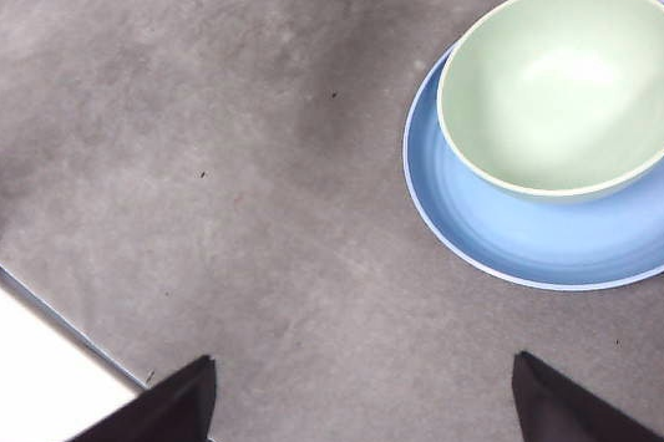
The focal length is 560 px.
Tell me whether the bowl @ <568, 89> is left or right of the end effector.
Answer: right
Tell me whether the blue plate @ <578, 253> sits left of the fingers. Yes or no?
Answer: no
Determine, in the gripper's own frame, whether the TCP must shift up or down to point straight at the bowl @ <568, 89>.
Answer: up
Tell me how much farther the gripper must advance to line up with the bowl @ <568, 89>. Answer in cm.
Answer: 27.4
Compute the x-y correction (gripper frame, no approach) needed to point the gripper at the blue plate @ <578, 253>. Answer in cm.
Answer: 12.5 to the right; 5.6 down
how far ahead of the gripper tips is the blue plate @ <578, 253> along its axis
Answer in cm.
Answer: 19.9
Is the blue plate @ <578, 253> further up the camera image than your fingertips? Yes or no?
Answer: yes
